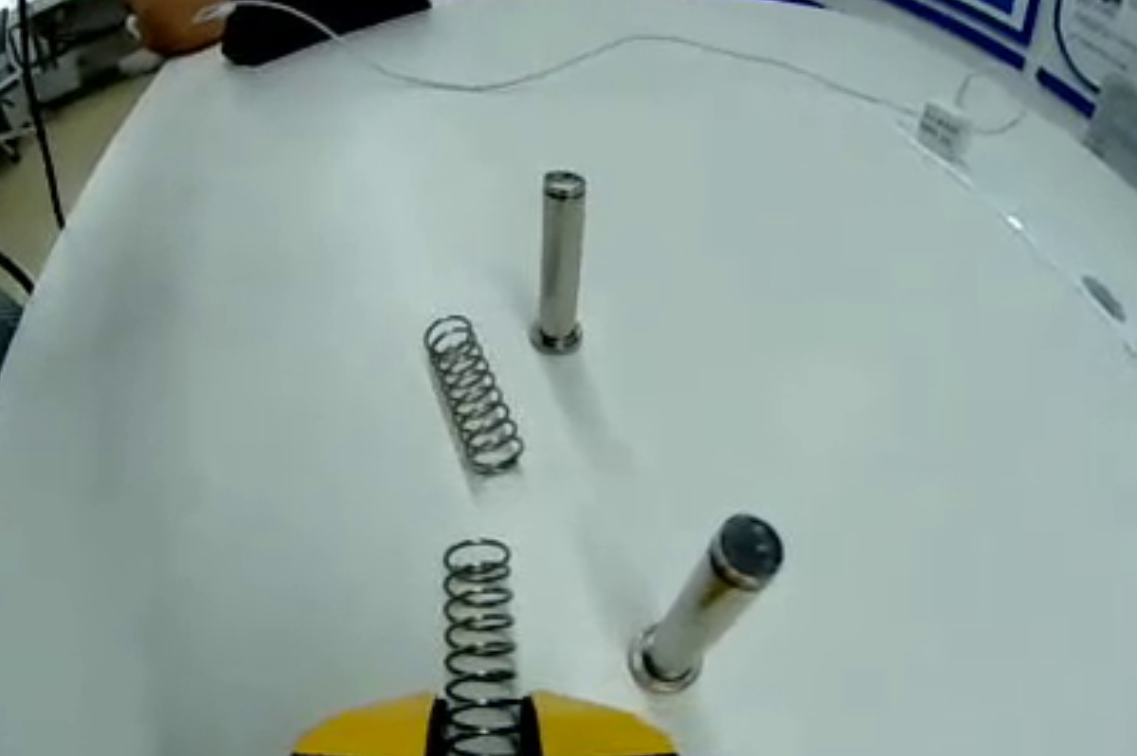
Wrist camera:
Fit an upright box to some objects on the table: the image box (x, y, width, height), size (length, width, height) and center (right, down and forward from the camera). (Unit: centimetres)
1. silver metal pin: [628, 514, 157, 179]; [1.3, 1.1, 5.9]; [2.4, 4.5, 10.4] cm

